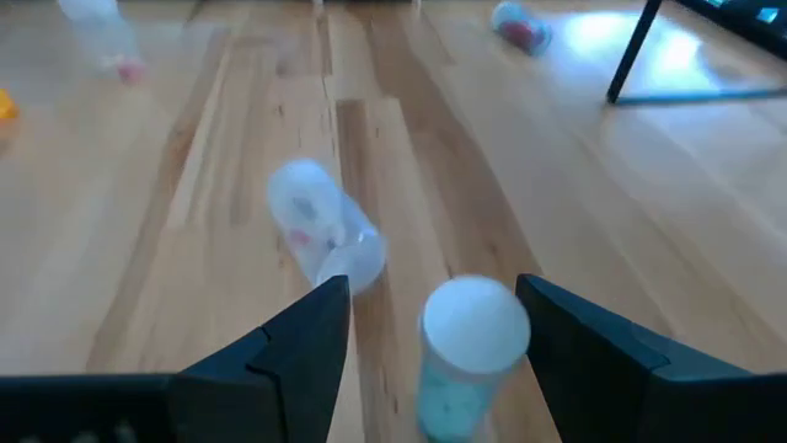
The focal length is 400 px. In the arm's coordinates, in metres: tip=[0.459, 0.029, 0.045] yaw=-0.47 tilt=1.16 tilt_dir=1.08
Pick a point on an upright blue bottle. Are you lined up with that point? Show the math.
Upright blue bottle: pixel (467, 351)
Going straight down, the gripper lands at: (440, 289)
Error right in the image: about 0.005 m
Error up in the image: about -0.020 m
Image right, in the arm's axes = (cos(yaw), sin(yaw)) = (cos(-0.47), sin(-0.47)) = (0.892, -0.453)
Image up, in the arm's axes = (-sin(yaw), cos(yaw)) = (0.453, 0.892)
Move = error right * image right + error up * image up = 0.005 * (0.892, -0.453) + (-0.020) * (0.453, 0.892) = (-0.005, -0.020) m
Target = tip + move = (0.459, 0.029) + (-0.005, -0.020) = (0.454, 0.009) m
Length of the move = sqrt((-0.005)^2 + (-0.020)^2) = 0.021 m
Lined up (within 0.02 m)? 0.021 >= 0.02, so no
